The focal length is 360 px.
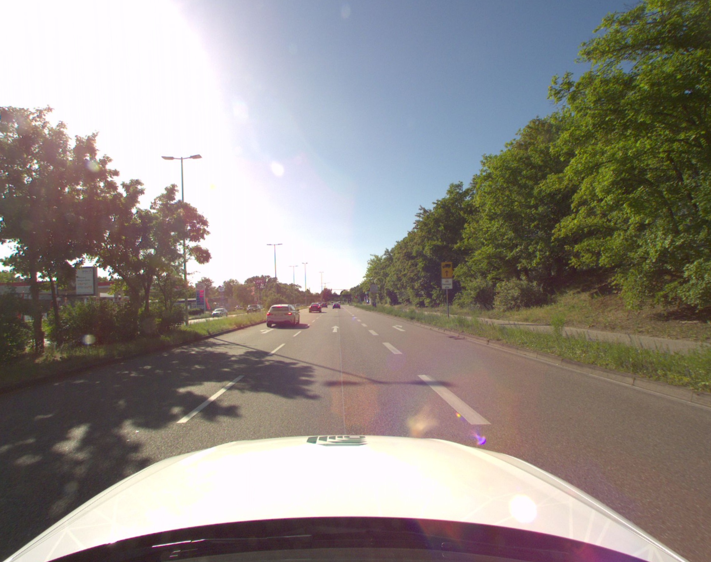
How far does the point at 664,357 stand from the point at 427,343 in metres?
7.14

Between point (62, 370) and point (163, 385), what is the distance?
284 centimetres

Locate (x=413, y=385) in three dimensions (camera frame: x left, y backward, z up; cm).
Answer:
(-106, -657, -190)

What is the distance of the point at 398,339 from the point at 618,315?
8.35m

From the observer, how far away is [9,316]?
311 inches

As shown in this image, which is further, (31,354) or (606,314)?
(606,314)

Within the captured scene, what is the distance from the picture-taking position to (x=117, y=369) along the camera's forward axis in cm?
843

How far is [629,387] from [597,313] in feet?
36.1

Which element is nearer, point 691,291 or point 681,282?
point 691,291

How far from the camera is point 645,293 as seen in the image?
1283 centimetres

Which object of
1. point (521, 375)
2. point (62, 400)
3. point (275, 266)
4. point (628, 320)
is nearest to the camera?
point (62, 400)

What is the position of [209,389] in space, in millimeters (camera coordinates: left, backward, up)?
(2682, -6300, -1968)

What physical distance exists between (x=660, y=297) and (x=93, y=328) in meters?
18.3

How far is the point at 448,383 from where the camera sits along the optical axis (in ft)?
22.0

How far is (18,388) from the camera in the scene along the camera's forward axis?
6.07 m

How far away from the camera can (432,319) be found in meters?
21.2

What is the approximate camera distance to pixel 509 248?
26366 millimetres

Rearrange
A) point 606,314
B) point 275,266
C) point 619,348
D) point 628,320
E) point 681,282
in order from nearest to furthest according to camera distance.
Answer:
point 619,348
point 681,282
point 628,320
point 606,314
point 275,266

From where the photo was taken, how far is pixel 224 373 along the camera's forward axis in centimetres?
775

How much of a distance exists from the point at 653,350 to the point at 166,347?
1326cm

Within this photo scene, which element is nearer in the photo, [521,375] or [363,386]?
[363,386]

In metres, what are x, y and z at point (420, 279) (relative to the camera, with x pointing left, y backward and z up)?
(-7.14, -40.45, 0.05)

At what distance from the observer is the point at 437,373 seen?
7.62 meters
